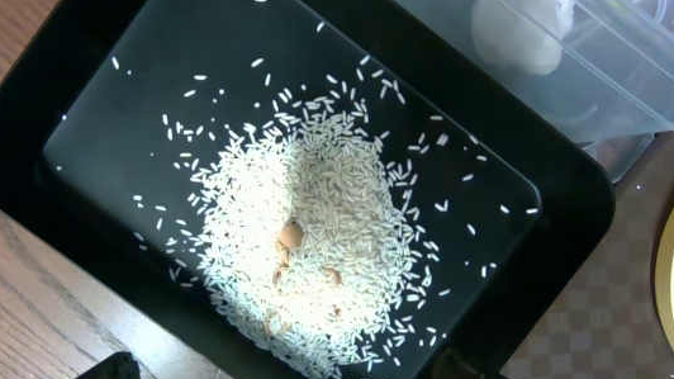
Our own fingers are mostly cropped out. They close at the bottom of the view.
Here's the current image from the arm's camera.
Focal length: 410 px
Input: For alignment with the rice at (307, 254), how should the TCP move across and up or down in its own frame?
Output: It's 1.3 centimetres right and 4.1 centimetres down.
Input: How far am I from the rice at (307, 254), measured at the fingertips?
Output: Something like 13.5 centimetres.
